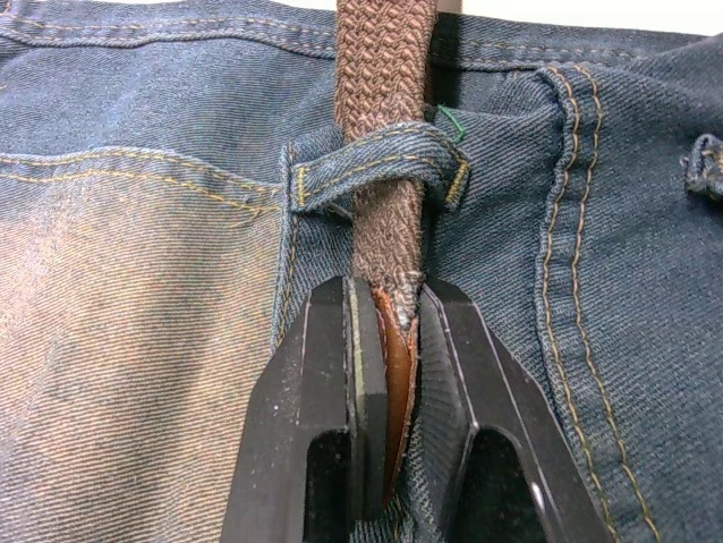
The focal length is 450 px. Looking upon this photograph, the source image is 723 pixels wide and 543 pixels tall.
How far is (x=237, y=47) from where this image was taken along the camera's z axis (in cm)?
13.4

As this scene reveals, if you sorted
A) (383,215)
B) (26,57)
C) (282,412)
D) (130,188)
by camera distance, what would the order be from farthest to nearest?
(26,57), (130,188), (383,215), (282,412)

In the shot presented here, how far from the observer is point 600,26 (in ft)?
0.398

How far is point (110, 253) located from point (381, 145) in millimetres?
71

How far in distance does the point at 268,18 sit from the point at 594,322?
0.126 metres

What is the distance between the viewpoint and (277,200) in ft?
0.380

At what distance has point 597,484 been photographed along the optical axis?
0.076 m

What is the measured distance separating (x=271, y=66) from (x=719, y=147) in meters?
0.118

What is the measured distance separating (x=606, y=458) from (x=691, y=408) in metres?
0.020

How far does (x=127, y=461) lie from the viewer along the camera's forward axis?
0.283 feet

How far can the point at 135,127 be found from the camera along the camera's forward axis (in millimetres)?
125

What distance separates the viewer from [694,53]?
107 mm

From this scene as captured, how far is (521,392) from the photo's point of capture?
64 mm

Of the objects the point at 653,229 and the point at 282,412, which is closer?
the point at 282,412

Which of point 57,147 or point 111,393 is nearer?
point 111,393

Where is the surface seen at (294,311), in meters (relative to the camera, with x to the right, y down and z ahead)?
(-0.015, 0.009, 0.101)

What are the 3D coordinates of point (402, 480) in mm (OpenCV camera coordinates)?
(7, 37, 79)

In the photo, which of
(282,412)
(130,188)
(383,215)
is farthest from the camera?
(130,188)

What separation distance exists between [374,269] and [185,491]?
5.7 centimetres

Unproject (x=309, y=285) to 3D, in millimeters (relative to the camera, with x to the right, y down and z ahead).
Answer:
(-12, 3, 103)

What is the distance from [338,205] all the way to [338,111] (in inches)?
0.95

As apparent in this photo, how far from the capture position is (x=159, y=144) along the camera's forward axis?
12.0 cm
